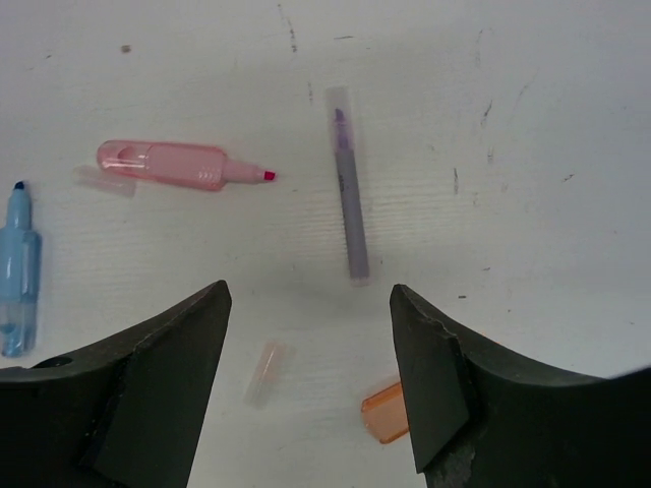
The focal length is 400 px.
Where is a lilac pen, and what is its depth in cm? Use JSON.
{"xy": [336, 96], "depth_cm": 24.4}
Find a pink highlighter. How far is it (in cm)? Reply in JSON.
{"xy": [199, 167], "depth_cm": 24.3}
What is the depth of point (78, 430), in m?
0.060
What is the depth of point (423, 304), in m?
0.122
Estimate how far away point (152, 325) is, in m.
0.101
